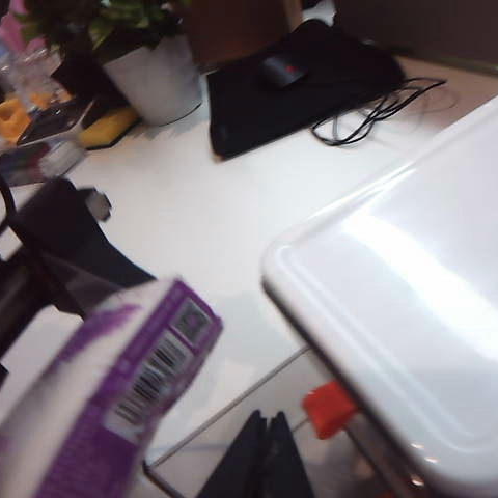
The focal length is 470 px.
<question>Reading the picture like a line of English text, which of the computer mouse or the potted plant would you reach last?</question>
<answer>The computer mouse</answer>
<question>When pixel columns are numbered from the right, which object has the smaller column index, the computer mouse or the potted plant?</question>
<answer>The computer mouse</answer>
